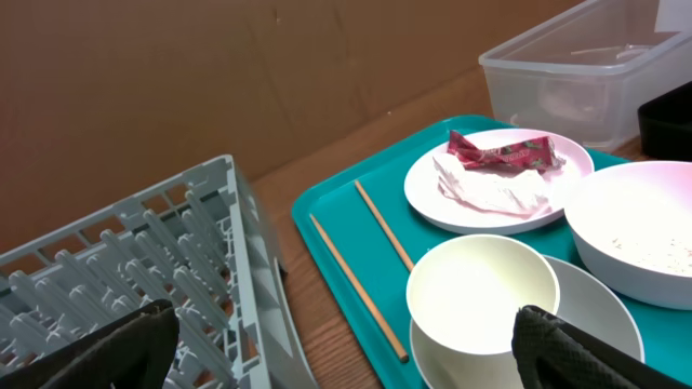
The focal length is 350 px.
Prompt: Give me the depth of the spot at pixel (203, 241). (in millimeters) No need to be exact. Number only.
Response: 415

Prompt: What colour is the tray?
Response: The tray is teal green.

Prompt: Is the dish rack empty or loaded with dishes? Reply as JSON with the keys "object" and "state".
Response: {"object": "dish rack", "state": "empty"}

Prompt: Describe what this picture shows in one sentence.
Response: A gripper is over a wooden table holding a tray with a pair of chopsticks, bowls and a plate with a crumpled tissue and wrapper on it, next to a grey dish rack and a clear plastic container.

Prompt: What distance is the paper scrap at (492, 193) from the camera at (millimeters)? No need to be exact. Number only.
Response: 357

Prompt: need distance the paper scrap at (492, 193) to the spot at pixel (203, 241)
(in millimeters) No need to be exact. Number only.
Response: 328

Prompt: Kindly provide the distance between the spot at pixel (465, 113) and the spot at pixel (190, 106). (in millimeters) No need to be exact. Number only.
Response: 427

